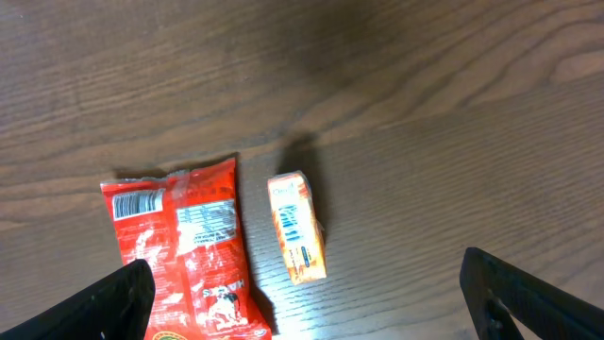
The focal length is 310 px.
Splitting the image down the middle, would the right piece hold more or less of the red pouch than the left piece?
Answer:
less
If the camera had to face the red pouch squarely, which way would it rotate, right or left?
Answer:
left
